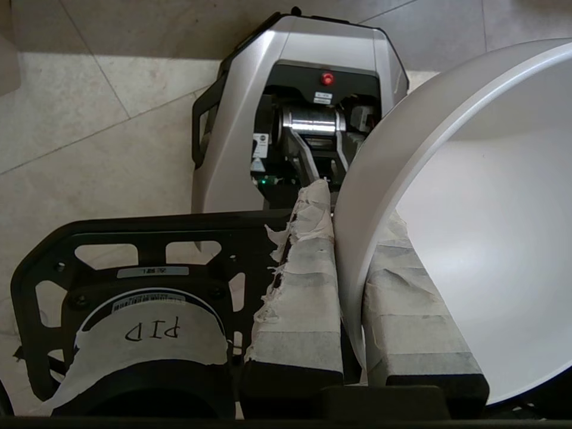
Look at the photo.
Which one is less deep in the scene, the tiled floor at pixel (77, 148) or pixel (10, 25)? Pixel (10, 25)
